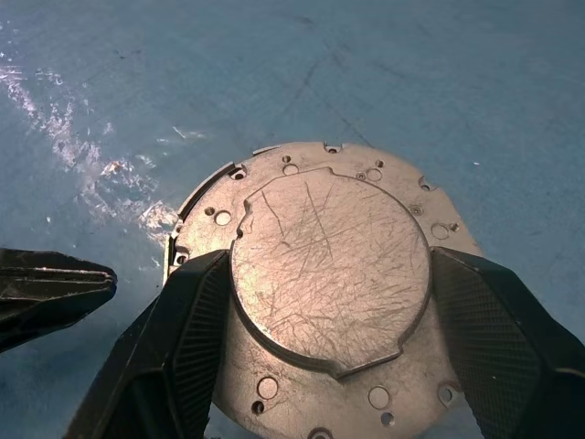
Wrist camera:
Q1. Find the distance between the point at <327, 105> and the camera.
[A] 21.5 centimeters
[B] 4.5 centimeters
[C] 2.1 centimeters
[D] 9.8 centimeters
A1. A

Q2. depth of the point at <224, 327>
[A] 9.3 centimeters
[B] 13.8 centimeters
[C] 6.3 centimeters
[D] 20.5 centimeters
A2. A

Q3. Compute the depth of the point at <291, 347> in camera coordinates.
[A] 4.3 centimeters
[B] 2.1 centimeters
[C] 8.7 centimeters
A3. C

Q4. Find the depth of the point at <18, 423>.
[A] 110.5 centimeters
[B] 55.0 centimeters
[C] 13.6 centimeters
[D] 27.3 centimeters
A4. C

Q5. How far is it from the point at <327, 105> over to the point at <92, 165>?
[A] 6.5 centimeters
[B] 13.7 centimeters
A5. B

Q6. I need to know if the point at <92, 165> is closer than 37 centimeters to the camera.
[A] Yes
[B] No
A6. A

